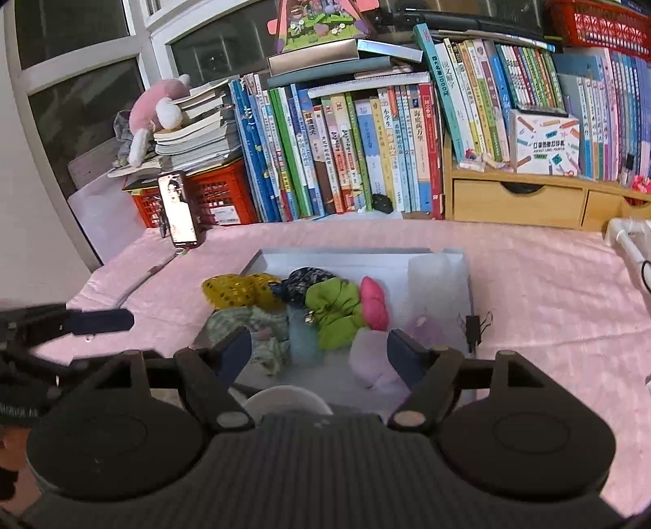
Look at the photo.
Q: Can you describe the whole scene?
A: A light tray holding small soft items in yellow, green, pink and other colours sits on a surface covered with pink cloth. Behind it are rows of books, red baskets, a wooden unit with drawers and a pink and white plush toy by a window. Black gripper parts fill the bottom of the view.
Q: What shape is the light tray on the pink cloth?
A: The tray is rectangular.
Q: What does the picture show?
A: A gripper faces a light tray of colourful soft items on a pink cloth, with rows of books behind it.
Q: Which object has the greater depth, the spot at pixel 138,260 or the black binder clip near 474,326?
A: spot at pixel 138,260
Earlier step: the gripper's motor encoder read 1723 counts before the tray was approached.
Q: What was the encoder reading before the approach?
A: 1723 counts
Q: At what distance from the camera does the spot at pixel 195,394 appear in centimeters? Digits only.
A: 6.5
